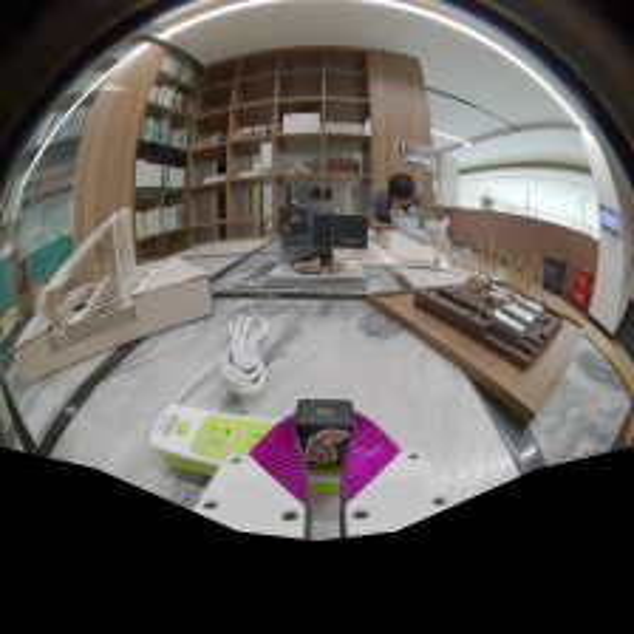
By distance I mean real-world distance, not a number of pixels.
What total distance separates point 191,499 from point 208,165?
3.77 meters

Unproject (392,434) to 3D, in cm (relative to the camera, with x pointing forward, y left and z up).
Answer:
(22.4, -7.6, -12.0)

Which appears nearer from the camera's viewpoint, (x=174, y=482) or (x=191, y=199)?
(x=174, y=482)

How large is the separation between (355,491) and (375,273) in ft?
2.55

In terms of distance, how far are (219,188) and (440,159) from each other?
6159 mm

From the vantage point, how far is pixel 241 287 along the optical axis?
0.65m

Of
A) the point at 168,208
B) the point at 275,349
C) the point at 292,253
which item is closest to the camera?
the point at 275,349

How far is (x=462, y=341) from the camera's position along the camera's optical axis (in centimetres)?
38.2

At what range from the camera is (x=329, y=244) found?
68.3cm

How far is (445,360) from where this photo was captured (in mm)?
339

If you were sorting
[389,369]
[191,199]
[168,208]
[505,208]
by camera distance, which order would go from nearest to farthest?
[389,369] → [168,208] → [191,199] → [505,208]

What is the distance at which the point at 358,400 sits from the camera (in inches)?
10.82

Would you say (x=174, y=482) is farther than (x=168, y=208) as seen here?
No

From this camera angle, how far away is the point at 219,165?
303.2 centimetres

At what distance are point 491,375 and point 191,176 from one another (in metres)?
3.29

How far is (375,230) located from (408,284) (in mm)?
1291

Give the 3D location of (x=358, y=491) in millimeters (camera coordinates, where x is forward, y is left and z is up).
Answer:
(74, -15, -65)

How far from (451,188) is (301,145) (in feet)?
17.66

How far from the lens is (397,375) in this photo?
31.6cm

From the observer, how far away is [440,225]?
1447mm

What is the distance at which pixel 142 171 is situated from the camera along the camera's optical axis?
1532 mm

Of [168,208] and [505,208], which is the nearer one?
[168,208]

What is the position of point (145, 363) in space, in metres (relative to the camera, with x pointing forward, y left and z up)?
(0.322, 0.276, -0.076)
